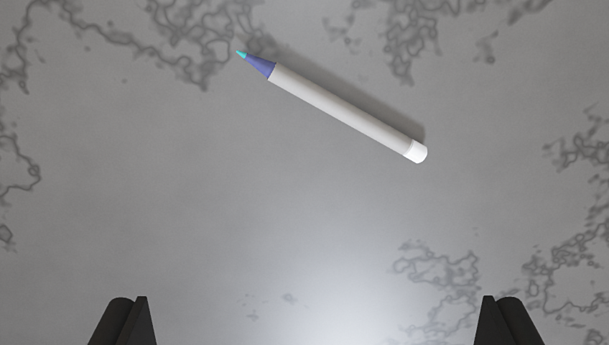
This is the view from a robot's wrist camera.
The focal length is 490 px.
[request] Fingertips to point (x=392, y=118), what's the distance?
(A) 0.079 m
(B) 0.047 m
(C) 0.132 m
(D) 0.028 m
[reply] (C)
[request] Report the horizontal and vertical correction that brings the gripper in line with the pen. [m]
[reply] Right by 0.011 m and up by 0.008 m
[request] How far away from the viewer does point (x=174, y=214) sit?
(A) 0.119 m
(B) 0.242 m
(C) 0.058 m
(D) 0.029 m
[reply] (B)
